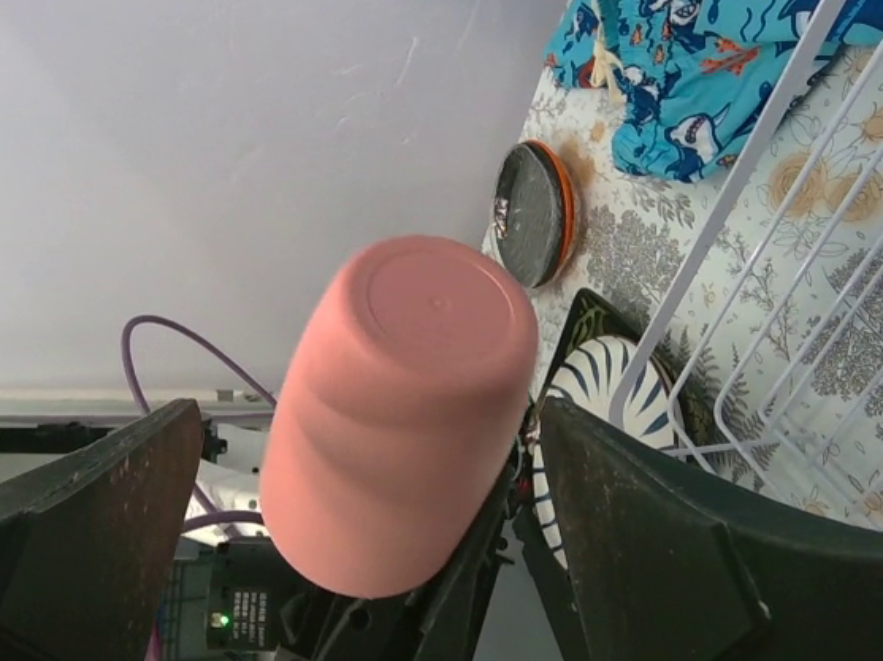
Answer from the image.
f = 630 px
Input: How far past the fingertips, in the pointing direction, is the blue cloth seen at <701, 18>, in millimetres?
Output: 311 millimetres more.
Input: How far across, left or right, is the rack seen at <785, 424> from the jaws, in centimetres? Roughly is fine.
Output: 25 centimetres to the right.
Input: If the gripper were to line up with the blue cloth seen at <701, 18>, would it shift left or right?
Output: For the blue cloth seen at <701, 18>, it's right.
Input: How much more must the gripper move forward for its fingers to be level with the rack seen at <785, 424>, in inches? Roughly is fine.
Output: 5 inches from the fingertips.
